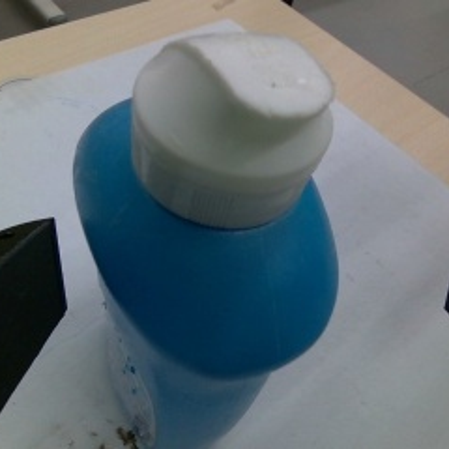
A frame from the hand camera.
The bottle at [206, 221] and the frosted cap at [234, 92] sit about 1 in from each other.
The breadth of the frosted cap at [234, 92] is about 1 in.
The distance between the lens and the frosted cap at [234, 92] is 2 in.
